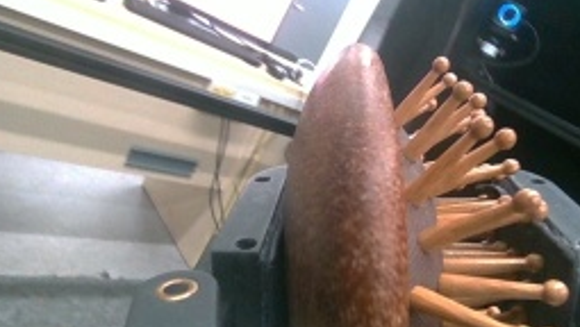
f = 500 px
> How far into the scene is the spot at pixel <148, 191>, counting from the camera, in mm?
2113
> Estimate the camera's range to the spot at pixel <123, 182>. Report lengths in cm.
209.3
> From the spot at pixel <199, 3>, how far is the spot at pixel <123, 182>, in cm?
83.3
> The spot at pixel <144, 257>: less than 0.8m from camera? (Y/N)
N
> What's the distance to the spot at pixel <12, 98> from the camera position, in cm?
125.3
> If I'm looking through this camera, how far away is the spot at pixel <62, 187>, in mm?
1874
